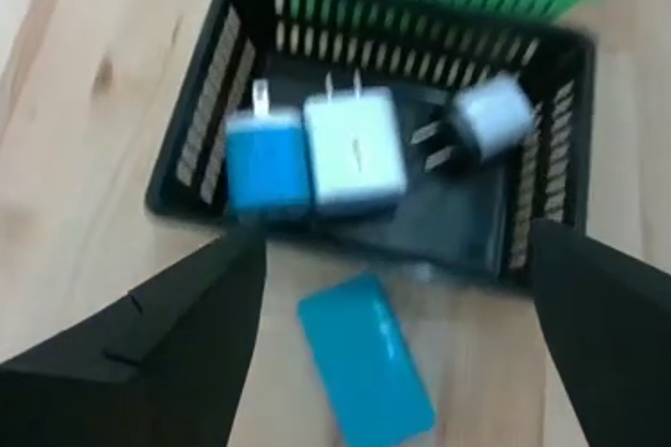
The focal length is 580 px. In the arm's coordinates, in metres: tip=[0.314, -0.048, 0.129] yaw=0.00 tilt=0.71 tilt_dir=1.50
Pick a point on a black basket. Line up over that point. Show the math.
Black basket: pixel (296, 29)
Spot straight below the gripper: (356, 305)
Error right in the image ≈ -0.027 m
Error up in the image ≈ 0.121 m
Image right, in the arm's axes = (cos(yaw), sin(yaw)) = (cos(0.00), sin(0.00)) = (1.000, 0.000)
Image up, in the arm's axes = (-sin(yaw), cos(yaw)) = (0.000, 1.000)
Move = error right · image right + error up · image up = -0.027 · (1.000, 0.000) + 0.121 · (0.000, 1.000) = (-0.027, 0.121) m
Goal = tip + move = (0.314, -0.048) + (-0.027, 0.121) = (0.287, 0.073) m
Length of the move = √((-0.027)² + 0.121²) = 0.124 m
Lined up already (within 0.02 m)? 0.124 ≥ 0.02, so no
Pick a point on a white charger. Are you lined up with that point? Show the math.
White charger: pixel (348, 119)
Spot straight below the gripper: (356, 305)
Error right in the image ≈ -0.003 m
Error up in the image ≈ 0.074 m
Image right, in the arm's axes = (cos(yaw), sin(yaw)) = (cos(0.00), sin(0.00)) = (1.000, 0.000)
Image up, in the arm's axes = (-sin(yaw), cos(yaw)) = (0.000, 1.000)
Move = error right · image right + error up · image up = -0.003 · (1.000, 0.000) + 0.074 · (0.000, 1.000) = (-0.003, 0.074) m
Goal = tip + move = (0.314, -0.048) + (-0.003, 0.074) = (0.311, 0.026) m
Length of the move = √((-0.003)² + 0.074²) = 0.074 m
Lined up (within 0.02 m)? 0.074 ≥ 0.02, so no
